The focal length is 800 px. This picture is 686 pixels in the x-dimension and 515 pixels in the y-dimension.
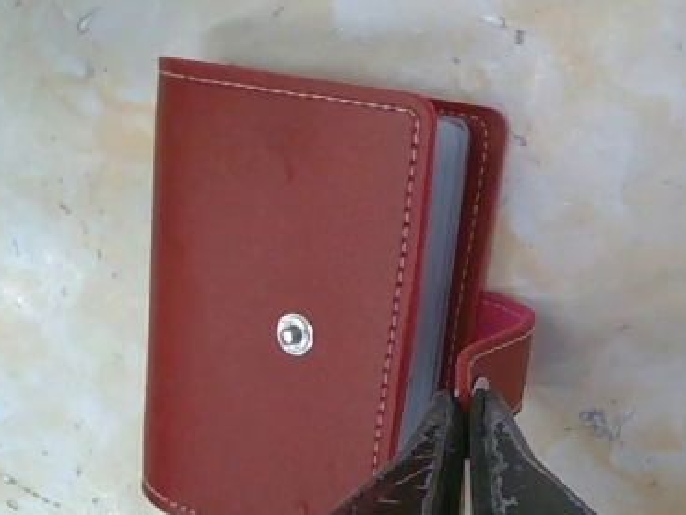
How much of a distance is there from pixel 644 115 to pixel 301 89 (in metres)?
0.072

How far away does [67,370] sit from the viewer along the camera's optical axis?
234 millimetres

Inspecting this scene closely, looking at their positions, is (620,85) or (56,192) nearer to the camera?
(620,85)

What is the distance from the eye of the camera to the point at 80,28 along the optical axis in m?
0.213

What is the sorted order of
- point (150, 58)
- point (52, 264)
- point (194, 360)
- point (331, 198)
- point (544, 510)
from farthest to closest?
point (52, 264), point (150, 58), point (194, 360), point (331, 198), point (544, 510)

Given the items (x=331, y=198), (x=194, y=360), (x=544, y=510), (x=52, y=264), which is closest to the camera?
(x=544, y=510)

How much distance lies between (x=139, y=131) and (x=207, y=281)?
5.3cm

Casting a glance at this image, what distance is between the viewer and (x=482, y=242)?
0.580 feet

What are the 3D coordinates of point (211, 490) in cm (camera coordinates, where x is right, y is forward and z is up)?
(-2.9, 18.9, -5.4)

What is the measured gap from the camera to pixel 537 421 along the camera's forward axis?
185 mm

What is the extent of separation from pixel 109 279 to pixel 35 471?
6.5 cm

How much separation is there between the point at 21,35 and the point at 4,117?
2.1 centimetres

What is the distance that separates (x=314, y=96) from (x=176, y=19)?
0.200 feet

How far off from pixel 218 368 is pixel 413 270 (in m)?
0.054

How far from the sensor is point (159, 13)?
0.670 feet

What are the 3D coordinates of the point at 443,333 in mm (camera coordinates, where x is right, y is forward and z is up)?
(22, 170, -16)

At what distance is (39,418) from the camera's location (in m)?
0.240

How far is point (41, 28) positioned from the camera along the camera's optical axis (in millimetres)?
217

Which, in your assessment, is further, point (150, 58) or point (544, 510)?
point (150, 58)

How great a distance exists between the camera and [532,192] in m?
0.177

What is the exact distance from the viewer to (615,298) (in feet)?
0.569

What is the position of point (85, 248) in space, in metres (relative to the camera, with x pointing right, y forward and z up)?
(-0.065, 0.224, 0.002)

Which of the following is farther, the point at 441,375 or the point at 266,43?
the point at 266,43
